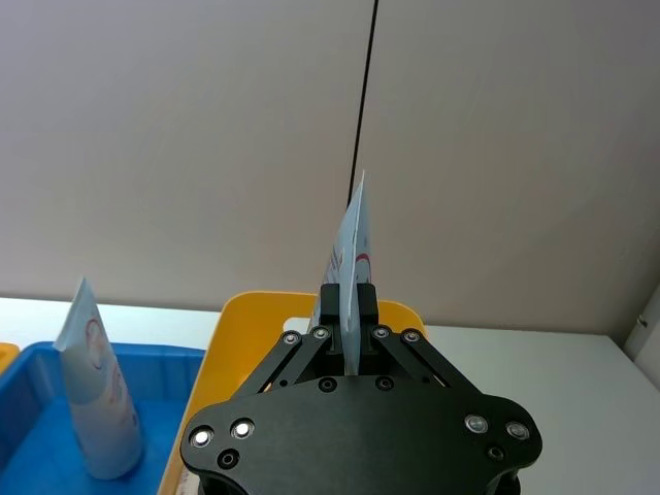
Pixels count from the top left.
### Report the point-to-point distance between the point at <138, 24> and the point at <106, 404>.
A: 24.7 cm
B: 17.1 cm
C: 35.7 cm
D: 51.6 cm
C

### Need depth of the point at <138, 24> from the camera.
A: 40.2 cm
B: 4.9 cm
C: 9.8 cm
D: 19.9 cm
A

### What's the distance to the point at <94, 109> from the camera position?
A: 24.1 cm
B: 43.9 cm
B

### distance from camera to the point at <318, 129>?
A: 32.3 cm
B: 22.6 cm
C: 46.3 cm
C

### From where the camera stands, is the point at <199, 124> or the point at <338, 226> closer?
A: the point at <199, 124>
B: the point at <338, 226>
A

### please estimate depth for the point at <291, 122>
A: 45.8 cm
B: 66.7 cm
A

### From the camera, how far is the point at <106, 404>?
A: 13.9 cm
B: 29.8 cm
B

